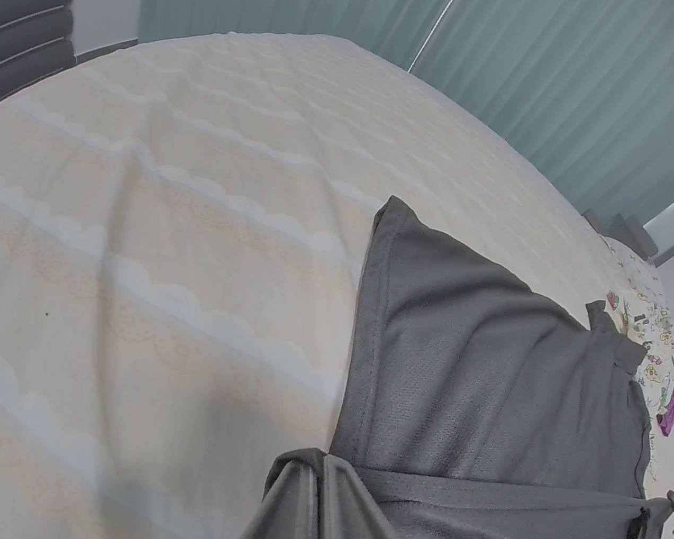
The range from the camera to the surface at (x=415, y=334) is 15.6 cm.
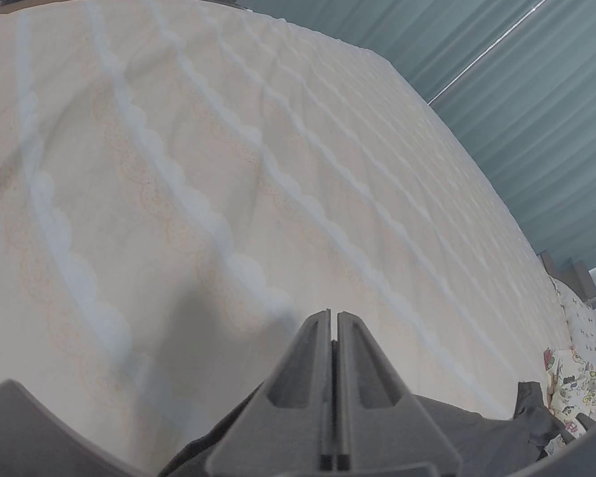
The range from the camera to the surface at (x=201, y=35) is 21.5 cm.
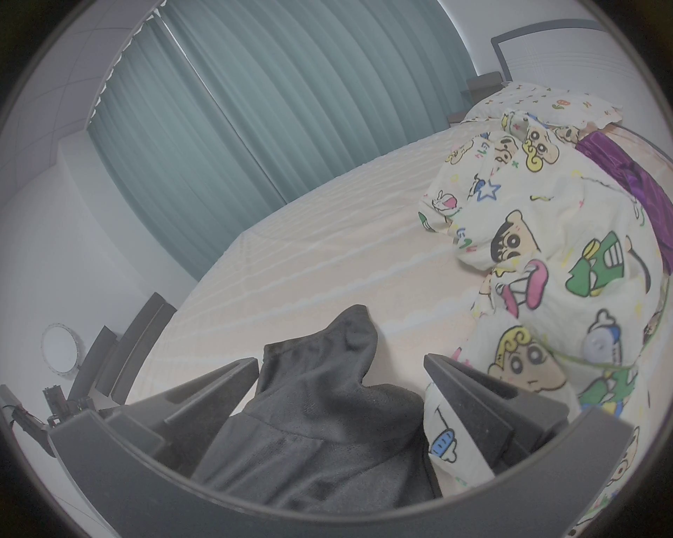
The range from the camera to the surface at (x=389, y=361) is 14.2 cm.
